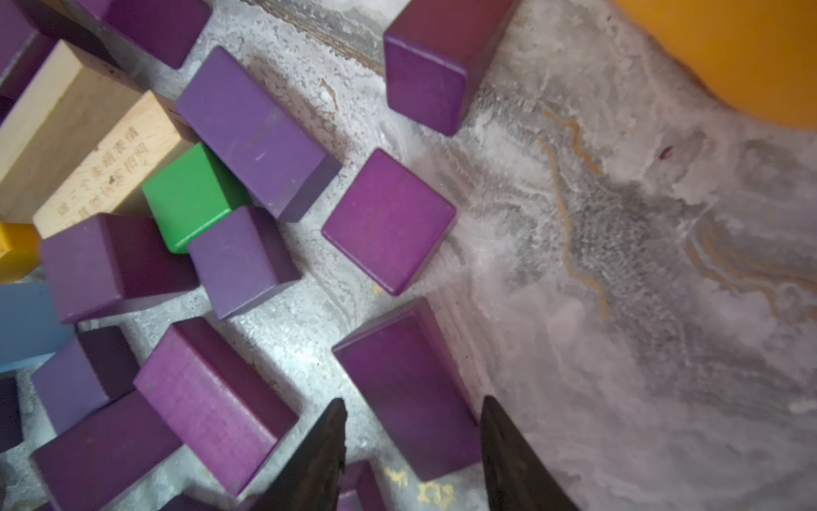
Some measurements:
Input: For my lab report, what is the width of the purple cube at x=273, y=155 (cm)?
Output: 2.9
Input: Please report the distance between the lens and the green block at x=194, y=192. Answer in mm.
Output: 108
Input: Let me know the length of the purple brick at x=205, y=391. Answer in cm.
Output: 5.8
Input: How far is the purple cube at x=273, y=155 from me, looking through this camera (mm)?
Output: 103
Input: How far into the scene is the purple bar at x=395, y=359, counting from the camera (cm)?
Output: 8.9
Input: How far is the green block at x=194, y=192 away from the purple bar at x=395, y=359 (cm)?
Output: 9.5
